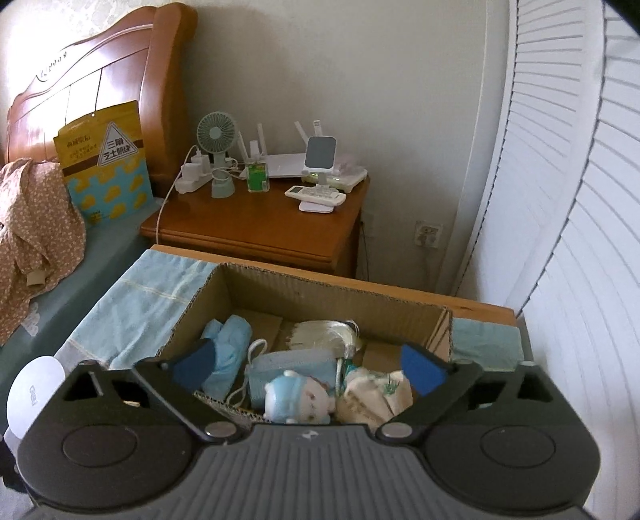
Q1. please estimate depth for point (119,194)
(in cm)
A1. about 69 centimetres

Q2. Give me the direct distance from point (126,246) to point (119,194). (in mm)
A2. about 183 millimetres

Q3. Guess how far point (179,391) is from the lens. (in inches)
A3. about 3 inches

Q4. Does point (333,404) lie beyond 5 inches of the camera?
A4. yes

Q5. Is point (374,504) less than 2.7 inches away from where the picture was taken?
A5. yes

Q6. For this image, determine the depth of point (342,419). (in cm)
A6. about 21 centimetres

